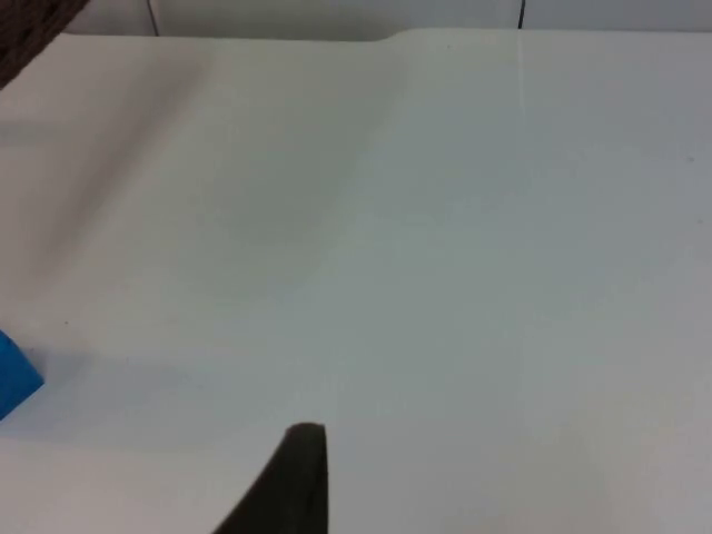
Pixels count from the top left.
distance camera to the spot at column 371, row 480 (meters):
0.399
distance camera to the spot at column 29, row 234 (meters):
0.542
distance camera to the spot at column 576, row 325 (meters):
0.464
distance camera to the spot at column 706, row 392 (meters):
0.427
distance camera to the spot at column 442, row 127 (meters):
0.610
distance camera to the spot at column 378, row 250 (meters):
0.516
